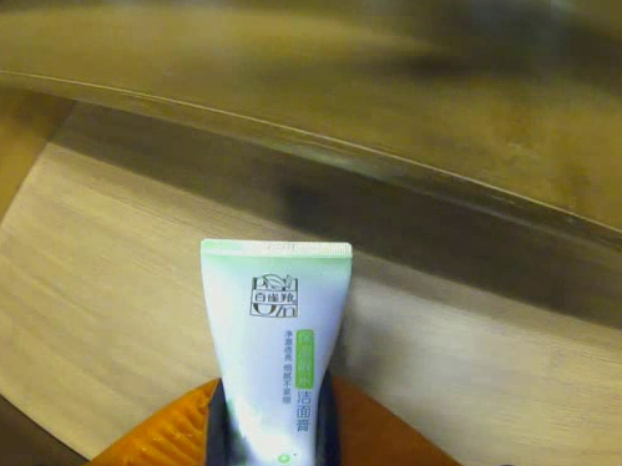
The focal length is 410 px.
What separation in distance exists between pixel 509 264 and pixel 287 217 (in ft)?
0.41

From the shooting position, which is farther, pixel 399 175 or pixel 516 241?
pixel 516 241

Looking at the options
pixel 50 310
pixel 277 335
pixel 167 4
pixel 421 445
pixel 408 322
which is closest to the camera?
pixel 421 445

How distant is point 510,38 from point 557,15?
1.52 inches

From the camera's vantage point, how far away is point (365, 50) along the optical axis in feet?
0.38

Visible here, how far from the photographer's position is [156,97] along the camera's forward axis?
0.383 ft

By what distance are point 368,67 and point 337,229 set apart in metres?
0.12

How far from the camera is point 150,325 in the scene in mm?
209

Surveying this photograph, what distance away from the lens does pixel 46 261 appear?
0.23 m

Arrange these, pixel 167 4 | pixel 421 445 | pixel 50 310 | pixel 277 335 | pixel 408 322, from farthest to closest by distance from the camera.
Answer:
1. pixel 50 310
2. pixel 408 322
3. pixel 167 4
4. pixel 277 335
5. pixel 421 445

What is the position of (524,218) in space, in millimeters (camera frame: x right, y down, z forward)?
(57, -4, 98)

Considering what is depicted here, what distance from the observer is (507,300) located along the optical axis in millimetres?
194

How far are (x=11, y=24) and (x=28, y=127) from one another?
105 millimetres

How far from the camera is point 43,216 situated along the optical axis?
24.5 centimetres

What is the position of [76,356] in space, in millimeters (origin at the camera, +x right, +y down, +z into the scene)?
(-140, 88, 207)

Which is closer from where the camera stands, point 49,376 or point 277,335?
point 277,335

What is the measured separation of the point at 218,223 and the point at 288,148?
0.12m

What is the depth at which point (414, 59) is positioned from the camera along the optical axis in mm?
112

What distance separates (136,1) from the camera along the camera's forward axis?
142mm

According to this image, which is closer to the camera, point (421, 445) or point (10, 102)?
point (421, 445)

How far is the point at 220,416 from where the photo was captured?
112 millimetres

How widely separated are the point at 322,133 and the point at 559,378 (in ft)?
0.62

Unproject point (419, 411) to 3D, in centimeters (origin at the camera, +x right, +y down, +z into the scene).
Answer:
(5.5, 10.2, 18.1)
